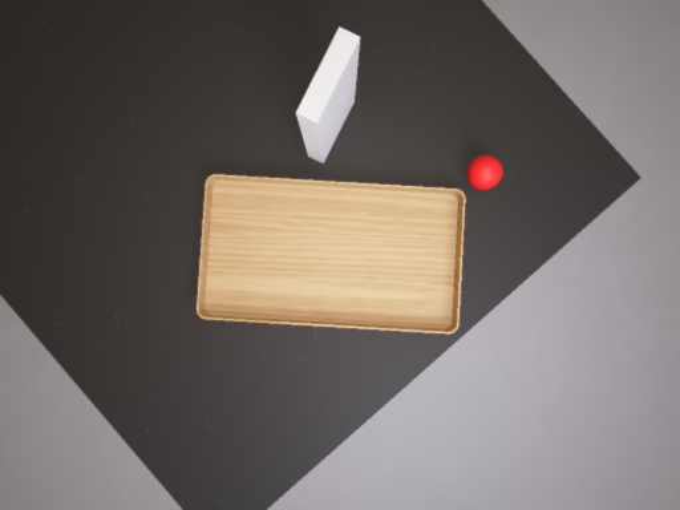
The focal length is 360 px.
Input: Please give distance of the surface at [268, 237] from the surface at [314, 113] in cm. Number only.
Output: 19.0
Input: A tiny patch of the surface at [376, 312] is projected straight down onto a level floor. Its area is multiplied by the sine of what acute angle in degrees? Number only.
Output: 90
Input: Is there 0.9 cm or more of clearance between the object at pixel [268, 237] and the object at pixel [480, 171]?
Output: Yes
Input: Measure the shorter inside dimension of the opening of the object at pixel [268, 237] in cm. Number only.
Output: 18.0
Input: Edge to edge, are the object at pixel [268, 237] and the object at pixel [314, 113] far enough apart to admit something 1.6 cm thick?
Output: Yes
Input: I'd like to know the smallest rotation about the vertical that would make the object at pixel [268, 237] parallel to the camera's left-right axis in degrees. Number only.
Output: 3
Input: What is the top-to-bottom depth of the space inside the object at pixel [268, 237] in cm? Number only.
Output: 2.1
